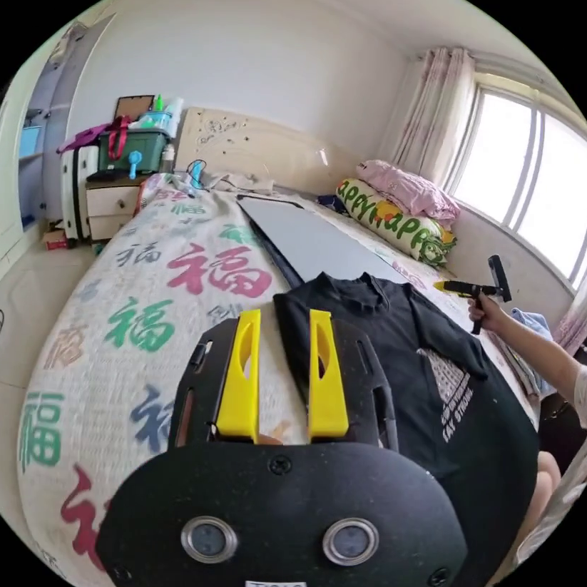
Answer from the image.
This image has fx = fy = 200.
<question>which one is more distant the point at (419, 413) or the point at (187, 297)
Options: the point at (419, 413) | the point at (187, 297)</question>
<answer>the point at (187, 297)</answer>
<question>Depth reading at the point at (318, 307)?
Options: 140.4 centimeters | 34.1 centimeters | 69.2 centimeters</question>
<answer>34.1 centimeters</answer>
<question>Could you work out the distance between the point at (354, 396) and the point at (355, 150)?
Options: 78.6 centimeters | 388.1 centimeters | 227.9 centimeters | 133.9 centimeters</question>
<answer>227.9 centimeters</answer>
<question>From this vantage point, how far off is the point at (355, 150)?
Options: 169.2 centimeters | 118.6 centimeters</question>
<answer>169.2 centimeters</answer>
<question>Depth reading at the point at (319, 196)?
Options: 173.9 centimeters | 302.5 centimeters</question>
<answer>173.9 centimeters</answer>
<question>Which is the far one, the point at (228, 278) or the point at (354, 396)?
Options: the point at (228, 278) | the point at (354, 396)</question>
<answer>the point at (228, 278)</answer>
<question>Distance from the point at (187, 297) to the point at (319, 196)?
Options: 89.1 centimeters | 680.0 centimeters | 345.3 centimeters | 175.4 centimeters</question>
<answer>175.4 centimeters</answer>
